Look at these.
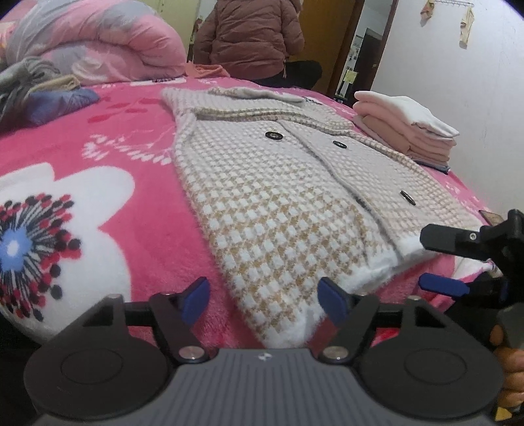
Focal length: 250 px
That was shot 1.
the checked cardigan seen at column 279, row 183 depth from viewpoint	23.4 cm
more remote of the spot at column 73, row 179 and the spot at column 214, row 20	the spot at column 214, row 20
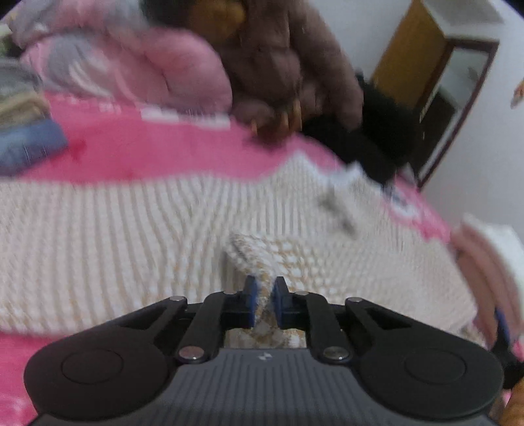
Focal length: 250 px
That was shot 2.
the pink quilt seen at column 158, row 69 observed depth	41.9 cm
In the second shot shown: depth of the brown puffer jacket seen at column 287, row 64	52.7 cm
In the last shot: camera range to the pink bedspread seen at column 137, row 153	29.6 cm
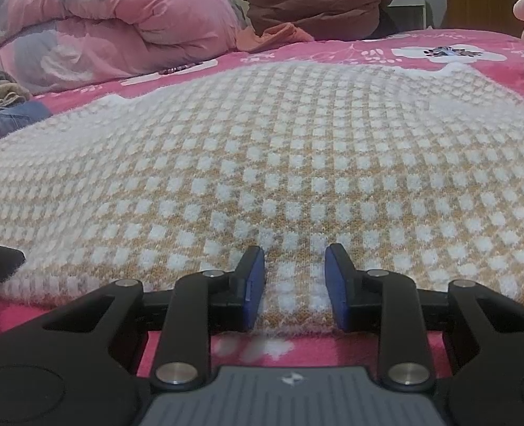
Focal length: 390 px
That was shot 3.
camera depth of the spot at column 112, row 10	72.5 cm
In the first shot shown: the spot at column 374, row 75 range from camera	173.9 cm
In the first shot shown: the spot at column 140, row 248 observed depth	16.1 cm
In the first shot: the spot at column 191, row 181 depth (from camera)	20.7 cm
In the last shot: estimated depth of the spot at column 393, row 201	17.1 cm
